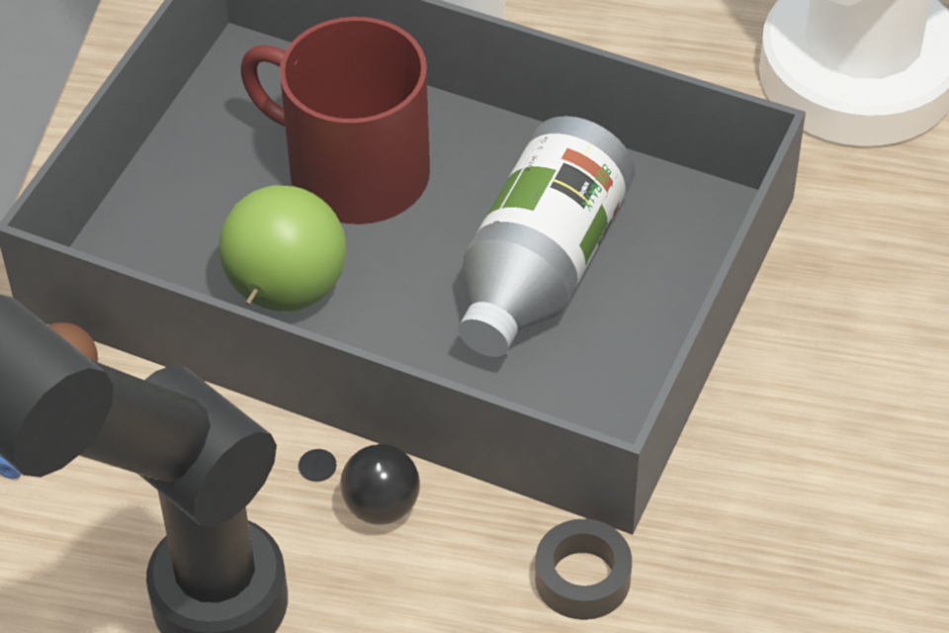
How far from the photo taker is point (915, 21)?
4.668 feet

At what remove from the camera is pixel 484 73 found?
1464 millimetres

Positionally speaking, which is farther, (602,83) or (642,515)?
(602,83)

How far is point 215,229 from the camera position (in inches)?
56.02

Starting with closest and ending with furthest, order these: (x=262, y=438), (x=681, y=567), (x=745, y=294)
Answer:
1. (x=262, y=438)
2. (x=681, y=567)
3. (x=745, y=294)

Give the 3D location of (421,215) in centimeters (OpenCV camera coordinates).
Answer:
(-3.1, -6.0, 142.9)

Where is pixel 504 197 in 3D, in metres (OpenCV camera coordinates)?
(0.017, -0.067, 1.363)

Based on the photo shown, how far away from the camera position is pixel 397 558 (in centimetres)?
128.3

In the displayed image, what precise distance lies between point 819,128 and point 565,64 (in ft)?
0.526

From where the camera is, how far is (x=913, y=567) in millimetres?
1277

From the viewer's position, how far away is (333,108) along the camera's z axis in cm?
145.9

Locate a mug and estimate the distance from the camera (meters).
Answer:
(351, 85), 1.448 meters

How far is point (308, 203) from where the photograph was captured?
134.6 cm

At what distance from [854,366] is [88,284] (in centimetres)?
43.0

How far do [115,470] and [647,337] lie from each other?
307mm

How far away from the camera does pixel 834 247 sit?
55.66 inches

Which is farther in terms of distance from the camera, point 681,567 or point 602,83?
point 602,83

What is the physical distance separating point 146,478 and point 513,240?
28.2 cm
